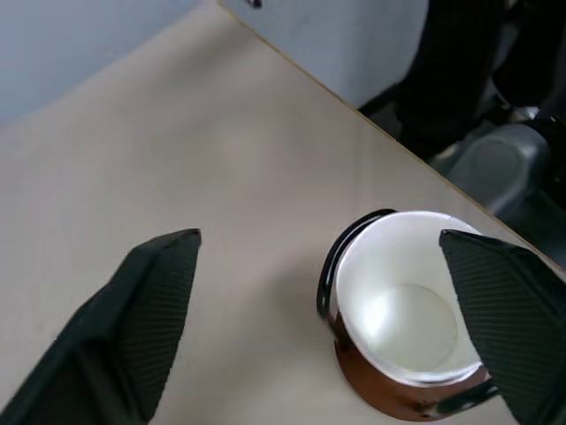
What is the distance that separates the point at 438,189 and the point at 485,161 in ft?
0.65

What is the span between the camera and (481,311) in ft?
0.27

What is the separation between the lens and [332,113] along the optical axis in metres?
0.37

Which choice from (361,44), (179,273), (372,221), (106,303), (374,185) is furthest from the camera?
(361,44)

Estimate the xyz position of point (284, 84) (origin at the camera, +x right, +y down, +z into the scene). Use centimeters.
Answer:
(0.2, -15.1, 40.6)

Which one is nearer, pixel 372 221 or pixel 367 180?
pixel 372 221

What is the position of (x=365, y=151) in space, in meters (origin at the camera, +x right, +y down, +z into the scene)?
(0.081, -0.061, 0.340)

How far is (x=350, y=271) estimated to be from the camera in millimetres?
184

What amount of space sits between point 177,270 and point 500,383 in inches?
2.97

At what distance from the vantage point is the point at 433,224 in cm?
17.9

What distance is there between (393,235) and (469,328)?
0.336 ft

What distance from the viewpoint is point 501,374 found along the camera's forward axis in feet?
0.24

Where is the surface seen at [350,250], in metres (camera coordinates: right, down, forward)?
(0.034, 0.018, 0.176)

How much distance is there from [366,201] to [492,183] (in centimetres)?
24.0

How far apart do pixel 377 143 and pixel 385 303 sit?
0.17 meters

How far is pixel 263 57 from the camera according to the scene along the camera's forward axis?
433 millimetres

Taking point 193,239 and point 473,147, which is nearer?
point 193,239

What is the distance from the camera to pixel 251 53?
44.2 cm

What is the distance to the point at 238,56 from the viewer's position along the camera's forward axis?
0.45 meters

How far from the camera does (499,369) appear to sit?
7.3 cm

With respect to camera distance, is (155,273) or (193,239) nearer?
(155,273)

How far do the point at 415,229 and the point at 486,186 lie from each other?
340 mm

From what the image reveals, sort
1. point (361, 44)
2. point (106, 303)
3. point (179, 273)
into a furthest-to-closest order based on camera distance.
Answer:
point (361, 44)
point (179, 273)
point (106, 303)
